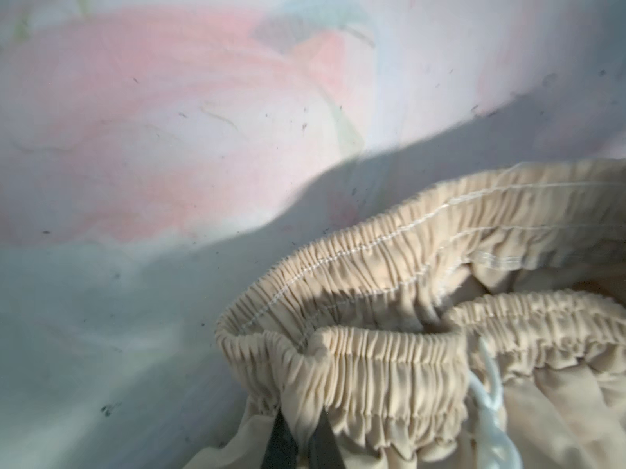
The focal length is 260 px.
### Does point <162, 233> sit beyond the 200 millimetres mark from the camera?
No.

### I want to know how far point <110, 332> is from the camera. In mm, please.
95

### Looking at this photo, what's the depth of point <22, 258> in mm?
86

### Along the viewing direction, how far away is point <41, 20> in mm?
87

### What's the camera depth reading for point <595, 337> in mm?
122

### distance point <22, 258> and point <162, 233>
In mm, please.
45

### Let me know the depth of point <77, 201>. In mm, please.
91

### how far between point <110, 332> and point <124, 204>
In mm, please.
46

